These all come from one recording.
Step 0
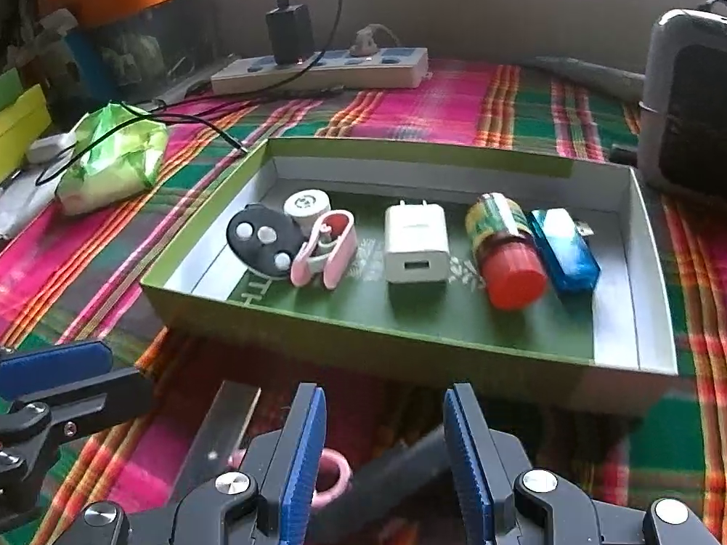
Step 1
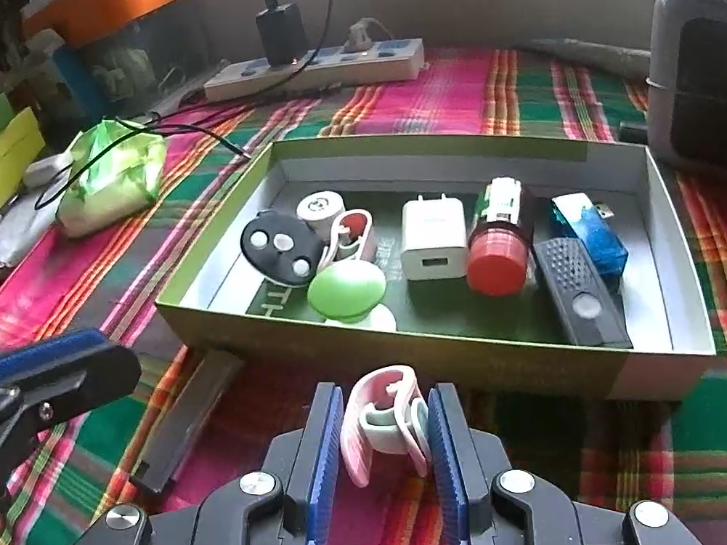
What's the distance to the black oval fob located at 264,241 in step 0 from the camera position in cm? approximately 22.5 centimetres
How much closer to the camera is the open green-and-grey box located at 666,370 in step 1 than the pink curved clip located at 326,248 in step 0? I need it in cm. 9.6 centimetres
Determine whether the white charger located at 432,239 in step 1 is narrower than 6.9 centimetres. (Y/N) Y
